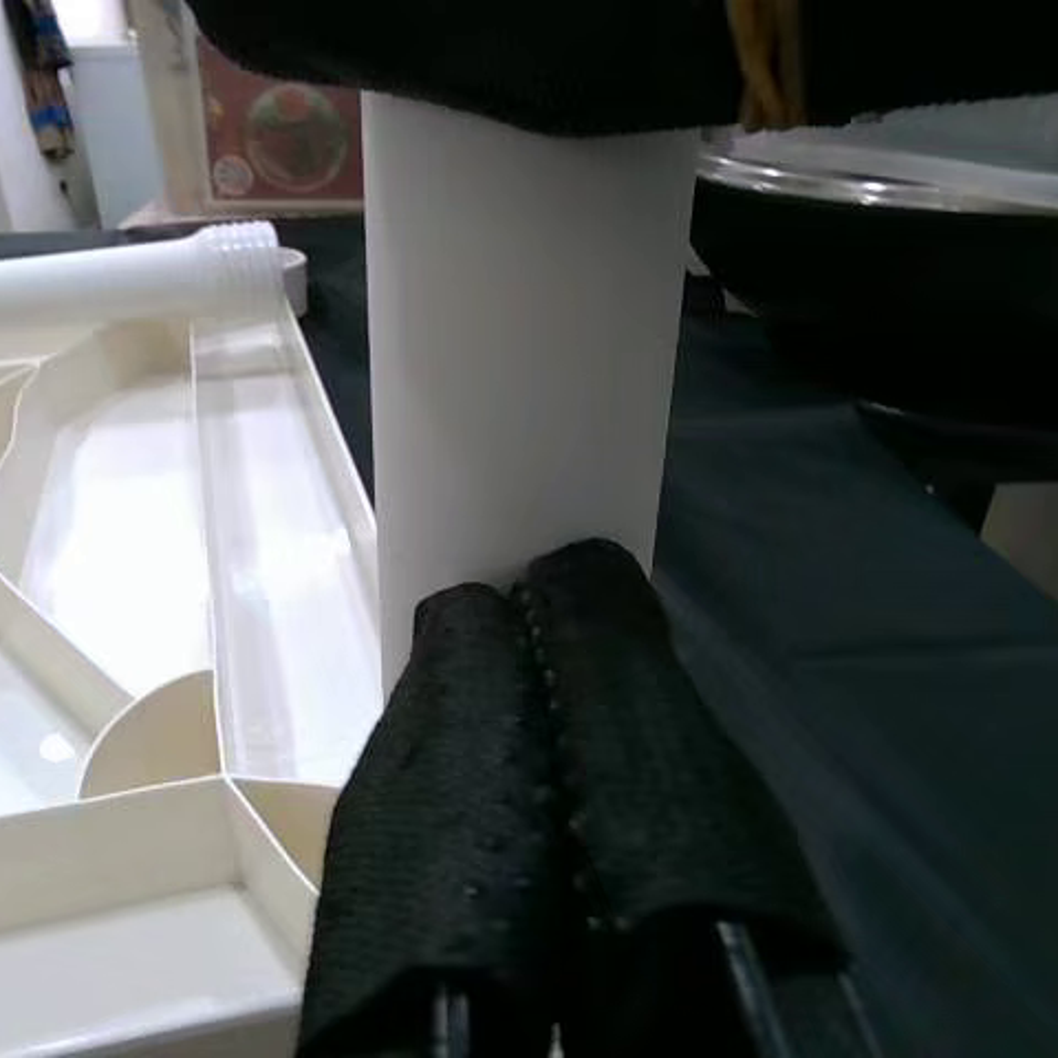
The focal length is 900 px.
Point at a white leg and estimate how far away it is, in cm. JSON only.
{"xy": [525, 254], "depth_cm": 8.5}
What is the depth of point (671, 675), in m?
0.07
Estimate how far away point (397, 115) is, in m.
0.08
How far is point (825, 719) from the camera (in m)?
0.22
